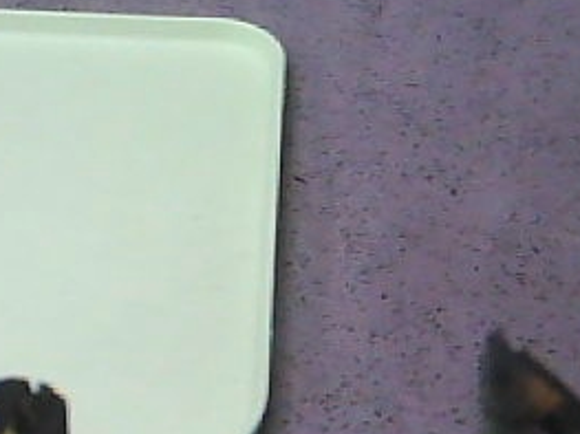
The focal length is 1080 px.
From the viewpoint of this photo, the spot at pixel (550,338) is 15.5 inches away.
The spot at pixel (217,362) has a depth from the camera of 14.9 inches.
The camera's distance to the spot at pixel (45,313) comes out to 15.5 inches.
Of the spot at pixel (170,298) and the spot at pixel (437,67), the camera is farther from the spot at pixel (437,67).
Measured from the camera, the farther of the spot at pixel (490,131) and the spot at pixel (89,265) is the spot at pixel (490,131).
